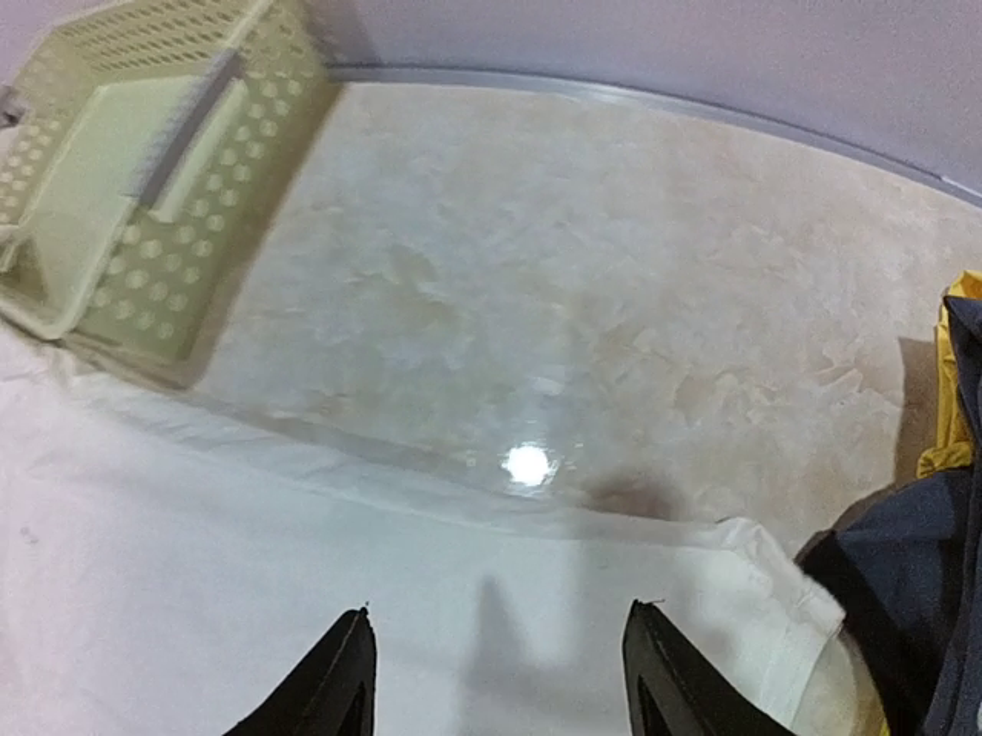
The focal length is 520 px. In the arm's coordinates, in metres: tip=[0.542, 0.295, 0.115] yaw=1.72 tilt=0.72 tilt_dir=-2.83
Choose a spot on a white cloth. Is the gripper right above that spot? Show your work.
White cloth: at (186, 548)
Where the gripper would land: (537, 575)
Gap right in the picture ≈ -0.165 m
Gap up in the picture ≈ 0.003 m
Picture right, in the arm's axes = (cos(yaw), sin(yaw)) = (cos(1.72), sin(1.72)) = (-0.149, 0.989)
Picture up, in the arm's axes = (-sin(yaw), cos(yaw)) = (-0.989, -0.149)
Move = gap right × picture right + gap up × picture up = -0.165 × (-0.149, 0.989) + 0.003 × (-0.989, -0.149) = (0.022, -0.164) m
New position = tip + move = (0.542, 0.295) + (0.022, -0.164) = (0.564, 0.131) m
Distance to move = √(0.022² + (-0.164)²) = 0.165 m
Lined up (within 0.02 m)? 0.165 ≥ 0.02, so no
